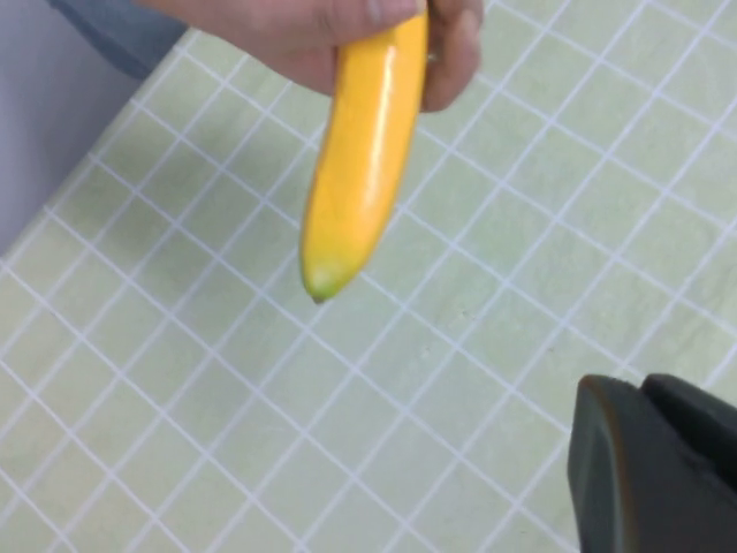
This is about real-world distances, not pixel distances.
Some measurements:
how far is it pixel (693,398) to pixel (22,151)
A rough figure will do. It's about 22 in.
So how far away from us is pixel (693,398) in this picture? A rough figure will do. Around 4 in.
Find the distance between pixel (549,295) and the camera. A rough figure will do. Pixel (549,295) sits about 15 in away.
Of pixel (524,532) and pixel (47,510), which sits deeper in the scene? Farther: pixel (47,510)
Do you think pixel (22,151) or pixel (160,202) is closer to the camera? Pixel (160,202) is nearer the lens.
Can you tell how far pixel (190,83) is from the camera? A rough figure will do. Its depth is about 19 in.
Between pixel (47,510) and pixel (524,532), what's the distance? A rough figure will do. I'd say 12 in.
